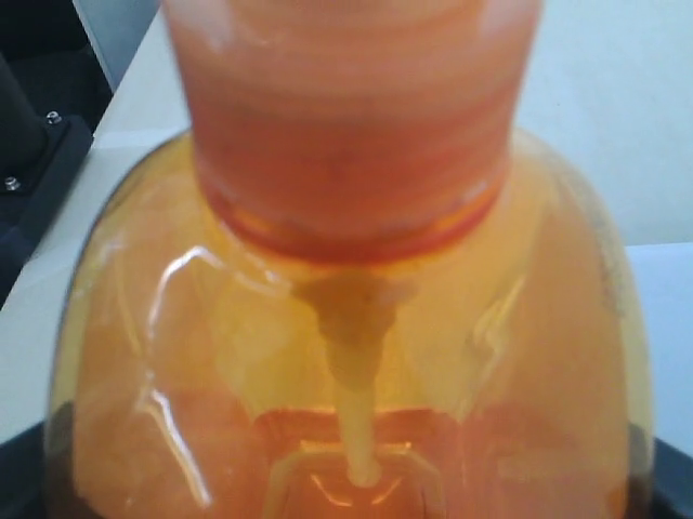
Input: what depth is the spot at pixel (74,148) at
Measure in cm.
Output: ~37.9 centimetres
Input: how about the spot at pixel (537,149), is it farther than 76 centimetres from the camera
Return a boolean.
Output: false
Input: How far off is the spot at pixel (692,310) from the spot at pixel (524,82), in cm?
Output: ~22.3 centimetres
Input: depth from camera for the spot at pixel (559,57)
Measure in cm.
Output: ~44.9 centimetres
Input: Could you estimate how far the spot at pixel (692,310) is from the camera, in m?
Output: ~0.277 metres
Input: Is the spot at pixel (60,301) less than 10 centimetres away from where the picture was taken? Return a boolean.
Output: false
